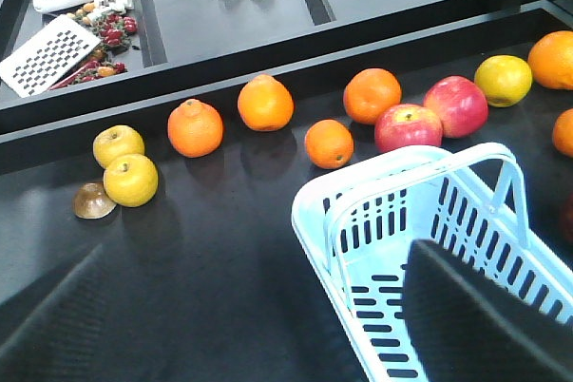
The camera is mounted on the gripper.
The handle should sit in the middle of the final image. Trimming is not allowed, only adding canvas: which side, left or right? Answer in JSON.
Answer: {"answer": "right"}
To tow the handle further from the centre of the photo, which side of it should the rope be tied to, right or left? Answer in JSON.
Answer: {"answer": "right"}
